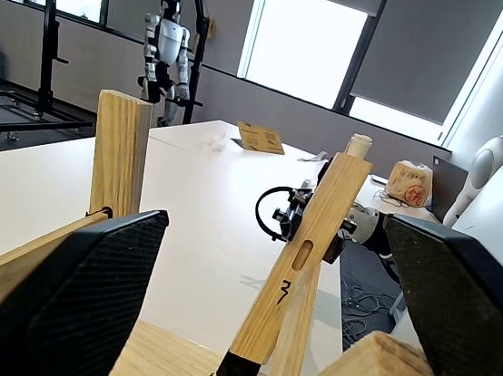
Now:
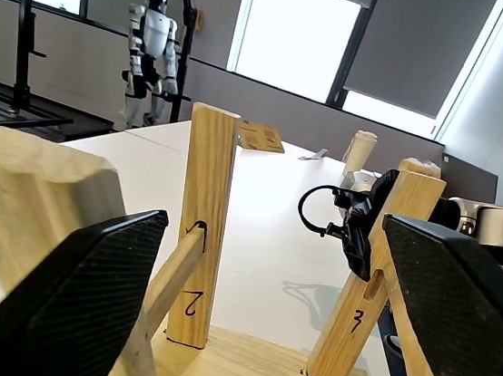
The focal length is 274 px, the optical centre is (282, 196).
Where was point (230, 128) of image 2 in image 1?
moved
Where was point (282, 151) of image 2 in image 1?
[282, 153]
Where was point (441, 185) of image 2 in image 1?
[366, 170]
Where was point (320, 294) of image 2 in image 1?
hidden
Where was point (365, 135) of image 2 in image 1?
[360, 138]
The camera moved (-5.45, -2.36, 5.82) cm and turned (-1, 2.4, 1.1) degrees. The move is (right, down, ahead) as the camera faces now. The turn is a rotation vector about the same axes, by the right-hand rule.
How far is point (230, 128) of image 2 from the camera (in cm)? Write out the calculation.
Same point in image 1: it moved, so can't triangulate
Estimated depth ≈ 18.3 cm
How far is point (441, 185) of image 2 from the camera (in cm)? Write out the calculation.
Same point in image 1: (366, 170)
Lens distortion: small
With the camera's turn undone = (366, 170) rotated by (1, -2.4, -1.1) degrees = (353, 164)
Disparity in x = 353 - 441 = -88 px
Pixels from centre = 353 - 282 = 71 px
Depth = (focal length · move right - pixels from centre · move ahead) / disparity = (274 · (-5.45) - 71 · 5.82) / (-88) = (-1493.3 - 413.22) / (-88) = -1906.52 / (-88) = 21.7 cm
